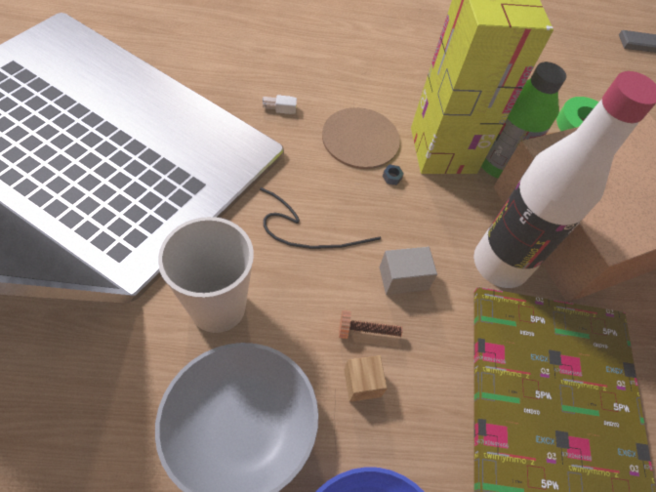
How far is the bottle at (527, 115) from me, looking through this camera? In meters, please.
0.493

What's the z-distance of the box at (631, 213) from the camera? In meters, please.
0.463

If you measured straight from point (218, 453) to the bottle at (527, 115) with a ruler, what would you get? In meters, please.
0.411

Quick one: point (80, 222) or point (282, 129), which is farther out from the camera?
point (282, 129)

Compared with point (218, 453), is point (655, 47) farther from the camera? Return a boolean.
True

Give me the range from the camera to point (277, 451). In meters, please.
0.399

